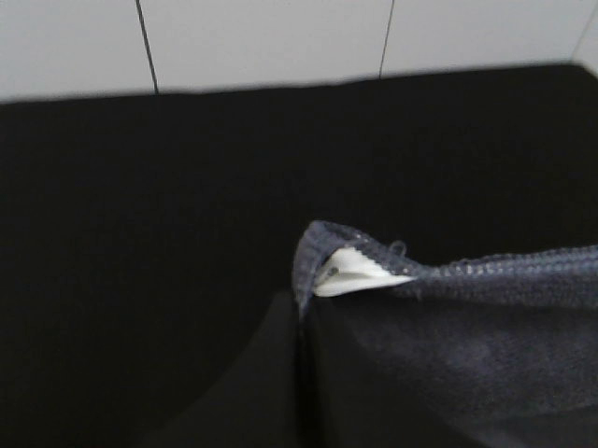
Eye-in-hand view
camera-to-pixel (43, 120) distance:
0.744m
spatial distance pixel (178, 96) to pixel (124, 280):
0.400m
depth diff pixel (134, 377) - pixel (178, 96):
-0.374m
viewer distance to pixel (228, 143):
0.714m
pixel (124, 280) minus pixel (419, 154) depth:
-0.192m
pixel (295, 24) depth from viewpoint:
0.754m
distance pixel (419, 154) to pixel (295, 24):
0.291m
